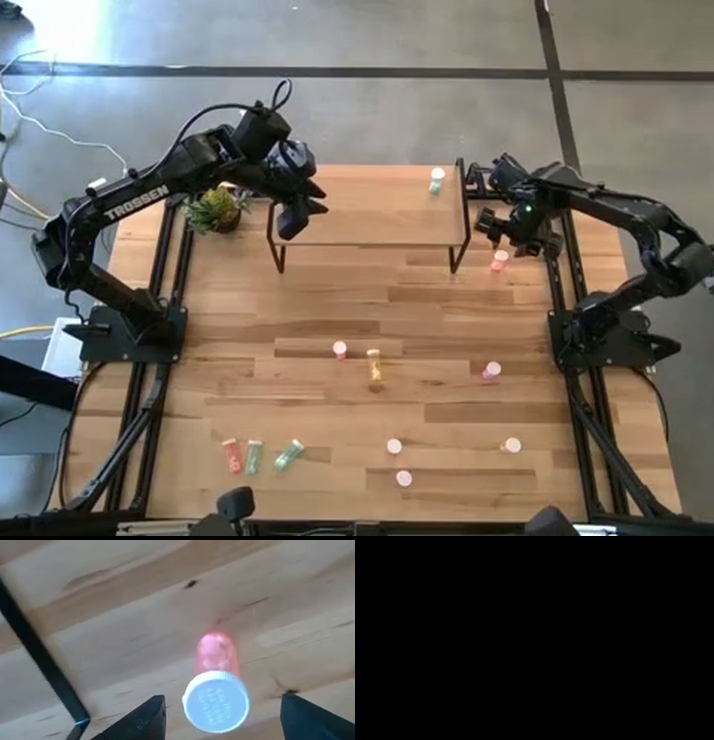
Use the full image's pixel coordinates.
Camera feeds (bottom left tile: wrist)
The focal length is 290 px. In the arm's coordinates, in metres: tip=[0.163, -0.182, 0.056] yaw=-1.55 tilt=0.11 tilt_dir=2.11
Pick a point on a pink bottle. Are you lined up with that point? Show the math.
Pink bottle: pixel (214, 692)
Where the gripper would land: (228, 696)
Gap right in the image ~ -0.006 m
Gap up in the image ~ 0.001 m
Image right, in the arm's axes = (cos(yaw), sin(yaw)) = (cos(-1.55), sin(-1.55)) = (0.021, -1.000)
Image up, in the arm's axes = (-sin(yaw), cos(yaw)) = (1.000, 0.021)
Move = gap right * image right + gap up * image up = -0.006 * (0.021, -1.000) + 0.001 * (1.000, 0.021) = (0.001, 0.006) m
Goal = tip + move = (0.163, -0.182) + (0.001, 0.006) = (0.164, -0.176) m
Distance to move = sqrt(0.001**2 + 0.006**2) = 0.006 m
Lined up (within 0.02 m)? 0.006 < 0.02, so yes
